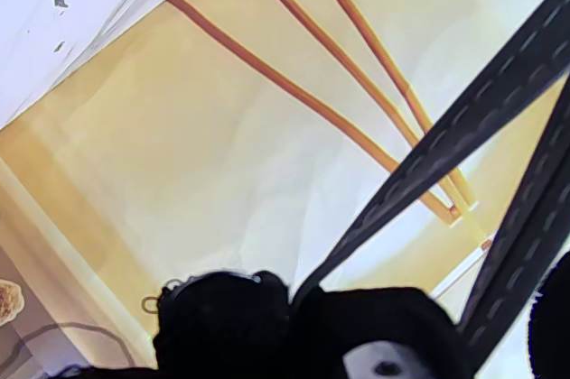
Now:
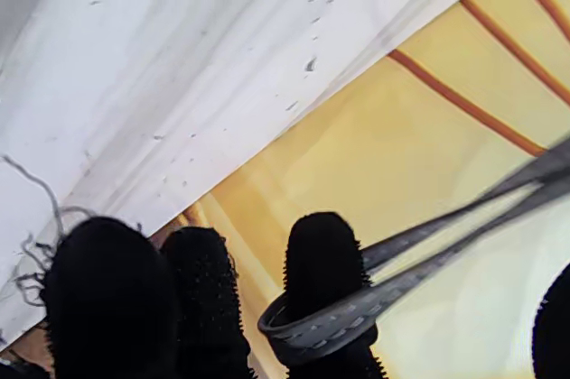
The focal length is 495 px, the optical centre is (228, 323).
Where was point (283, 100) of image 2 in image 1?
[41, 38]
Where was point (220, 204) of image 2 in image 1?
[0, 154]
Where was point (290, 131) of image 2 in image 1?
[72, 76]
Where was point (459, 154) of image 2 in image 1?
[240, 99]
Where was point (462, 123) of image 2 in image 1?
[241, 71]
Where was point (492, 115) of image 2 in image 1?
[267, 63]
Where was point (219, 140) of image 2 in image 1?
out of view
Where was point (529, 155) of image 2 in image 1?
[301, 103]
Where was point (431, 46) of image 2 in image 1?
out of view
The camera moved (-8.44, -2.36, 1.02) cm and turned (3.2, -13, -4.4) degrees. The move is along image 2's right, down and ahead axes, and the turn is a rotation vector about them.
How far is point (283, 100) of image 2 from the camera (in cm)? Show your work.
In image 1: (41, 38)
Lens distortion: small
With the camera's turn undone = (41, 38) rotated by (-3.2, 13, 4.4) degrees = (184, 79)
Disparity in x = 184 - 283 = -99 px
Pixels from centre = 184 - 228 = -44 px
Depth = (focal length * move right - pixels from centre * move ahead) / disparity = (495 * (-8.44) - (-44) * 1.02) / (-99) = (-4177.8 - (-44.88)) / (-99) = -4132.92 / (-99) = 41.7 cm
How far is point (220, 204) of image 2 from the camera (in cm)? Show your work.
In image 1: (0, 154)
Lens distortion: small
With the camera's turn undone = (0, 154) rotated by (-3.2, 13, 4.4) degrees = (139, 184)
Disparity in x = 139 - 220 = -81 px
Pixels from centre = 139 - 228 = -89 px
Depth = (focal length * move right - pixels from centre * move ahead) / disparity = (495 * (-8.44) - (-89) * 1.02) / (-81) = (-4177.8 - (-90.78)) / (-81) = -4087.02 / (-81) = 50.5 cm
